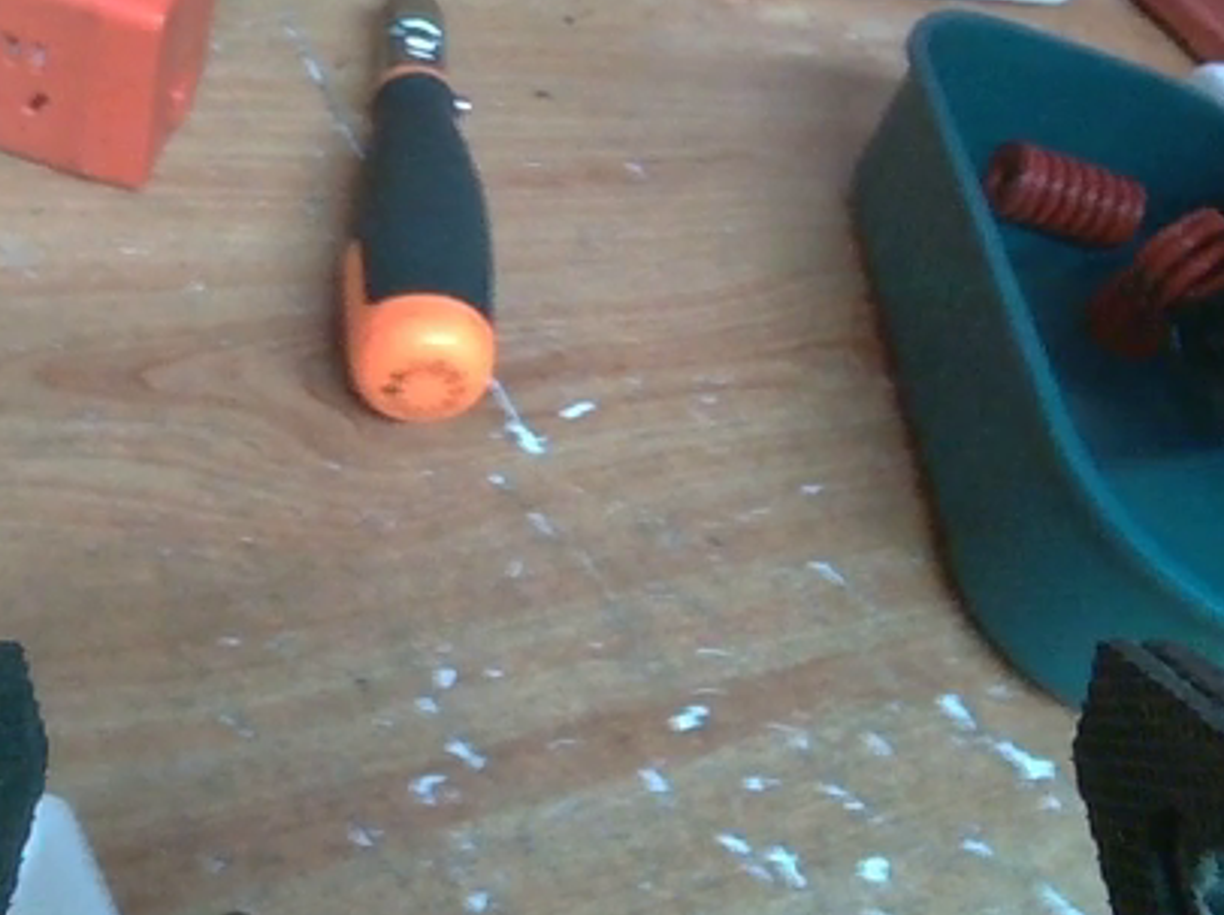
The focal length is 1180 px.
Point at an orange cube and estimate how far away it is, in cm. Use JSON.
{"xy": [61, 7], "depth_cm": 27.1}
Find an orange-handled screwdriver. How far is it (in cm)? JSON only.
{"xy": [418, 249], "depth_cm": 28.1}
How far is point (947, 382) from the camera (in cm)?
32.7
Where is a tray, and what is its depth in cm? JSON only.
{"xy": [1013, 454], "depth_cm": 28.7}
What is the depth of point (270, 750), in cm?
22.7
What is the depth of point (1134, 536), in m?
0.25
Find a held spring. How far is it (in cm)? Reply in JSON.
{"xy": [1180, 273], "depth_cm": 35.2}
